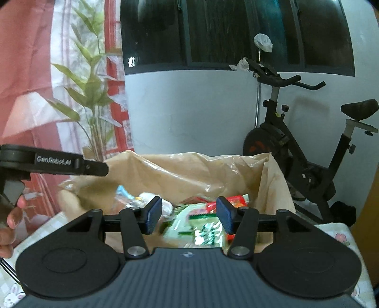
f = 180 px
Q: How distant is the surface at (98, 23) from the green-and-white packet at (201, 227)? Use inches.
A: Straight-line distance, the green-and-white packet at (201, 227) to the surface at (98, 23): 33.9 in.
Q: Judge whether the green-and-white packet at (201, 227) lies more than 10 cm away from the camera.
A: yes
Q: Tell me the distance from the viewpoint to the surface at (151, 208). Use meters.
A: Measured from the camera, the surface at (151, 208) is 0.103 m away.
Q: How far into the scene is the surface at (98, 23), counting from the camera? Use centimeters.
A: The z-distance from the camera to the surface at (98, 23) is 53.2 cm.
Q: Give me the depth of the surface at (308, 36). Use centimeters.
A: Looking through the camera, the surface at (308, 36) is about 90.0 cm away.
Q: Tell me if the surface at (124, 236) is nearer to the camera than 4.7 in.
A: yes
